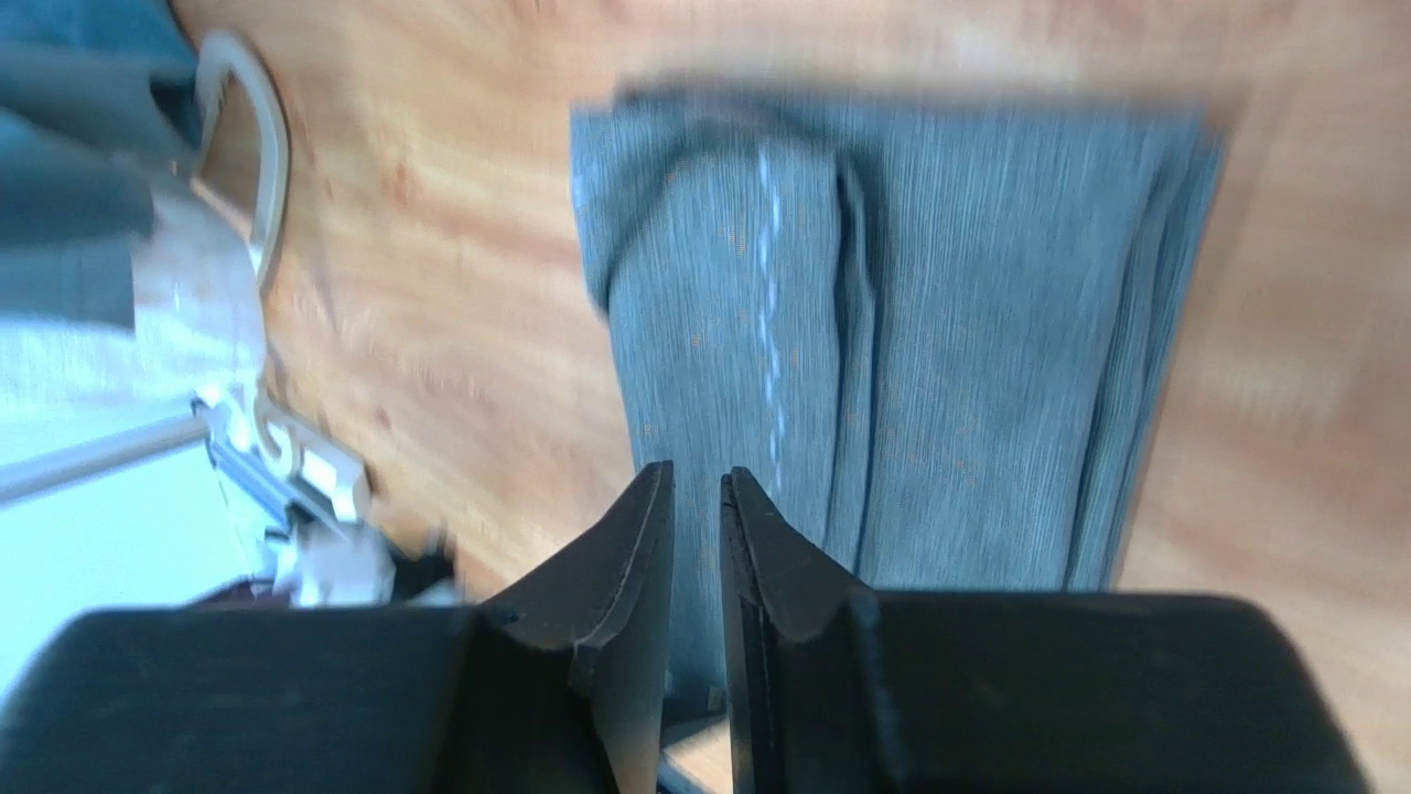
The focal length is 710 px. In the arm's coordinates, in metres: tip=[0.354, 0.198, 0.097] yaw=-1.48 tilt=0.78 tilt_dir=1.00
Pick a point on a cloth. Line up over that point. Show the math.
Cloth: at (889, 274)
Going straight down, the gripper lands at: (867, 360)
Offset right in the image ~ 0.003 m
Offset up in the image ~ 0.026 m
Image right, in the arm's axes = (cos(yaw), sin(yaw)) = (cos(-1.48), sin(-1.48)) = (0.091, -0.996)
Image up, in the arm's axes = (-sin(yaw), cos(yaw)) = (0.996, 0.091)
Move = offset right * image right + offset up * image up = 0.003 * (0.091, -0.996) + 0.026 * (0.996, 0.091) = (0.026, -0.001) m
Goal = tip + move = (0.354, 0.198) + (0.026, -0.001) = (0.380, 0.197) m
Length of the move = sqrt(0.026**2 + (-0.001)**2) = 0.026 m
Lined up already (within 0.02 m)? 0.026 >= 0.02, so no
